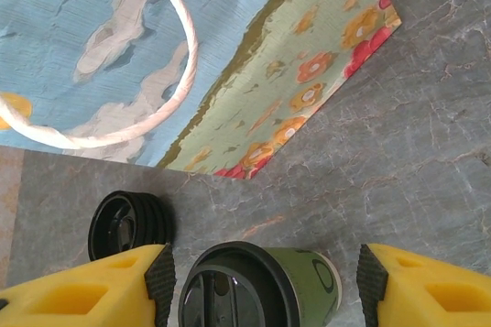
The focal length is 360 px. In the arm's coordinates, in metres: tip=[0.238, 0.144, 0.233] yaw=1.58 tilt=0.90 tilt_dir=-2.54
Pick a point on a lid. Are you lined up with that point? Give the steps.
Lid: pixel (233, 306)
Going straight down, the gripper lands at: (435, 231)
Gap right in the image: about -0.092 m
Gap up in the image: about -0.041 m
Image right, in the arm's axes = (cos(yaw), sin(yaw)) = (cos(1.58), sin(1.58)) = (-0.009, 1.000)
Image up, in the arm's axes = (-sin(yaw), cos(yaw)) = (-1.000, -0.009)
Move = gap right * image right + gap up * image up = -0.092 * (-0.009, 1.000) + (-0.041) * (-1.000, -0.009) = (0.042, -0.092) m
New position = tip + move = (0.238, 0.144) + (0.042, -0.092) = (0.280, 0.052) m
Length of the move = sqrt(0.042^2 + (-0.092)^2) = 0.101 m
Lined up (within 0.02 m)? 0.101 >= 0.02, so no
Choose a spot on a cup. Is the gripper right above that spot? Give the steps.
Cup: pixel (248, 295)
Going straight down, the gripper lands at: (435, 231)
Gap right in the image: about -0.081 m
Gap up in the image: about -0.033 m
Image right, in the arm's axes = (cos(yaw), sin(yaw)) = (cos(1.58), sin(1.58)) = (-0.009, 1.000)
Image up, in the arm's axes = (-sin(yaw), cos(yaw)) = (-1.000, -0.009)
Move = gap right * image right + gap up * image up = -0.081 * (-0.009, 1.000) + (-0.033) * (-1.000, -0.009) = (0.034, -0.081) m
New position = tip + move = (0.238, 0.144) + (0.034, -0.081) = (0.272, 0.063) m
Length of the move = sqrt(0.034^2 + (-0.081)^2) = 0.088 m
Lined up (within 0.02 m)? 0.088 >= 0.02, so no
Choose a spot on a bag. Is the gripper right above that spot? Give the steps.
Bag: pixel (75, 32)
Going straight down, the gripper lands at: (435, 231)
Gap right in the image: about -0.093 m
Gap up in the image: about 0.090 m
Image right, in the arm's axes = (cos(yaw), sin(yaw)) = (cos(1.58), sin(1.58)) = (-0.009, 1.000)
Image up, in the arm's axes = (-sin(yaw), cos(yaw)) = (-1.000, -0.009)
Move = gap right * image right + gap up * image up = -0.093 * (-0.009, 1.000) + 0.090 * (-1.000, -0.009) = (-0.089, -0.094) m
New position = tip + move = (0.238, 0.144) + (-0.089, -0.094) = (0.149, 0.050) m
Length of the move = sqrt((-0.089)^2 + (-0.094)^2) = 0.129 m
Lined up (within 0.02 m)? 0.129 >= 0.02, so no
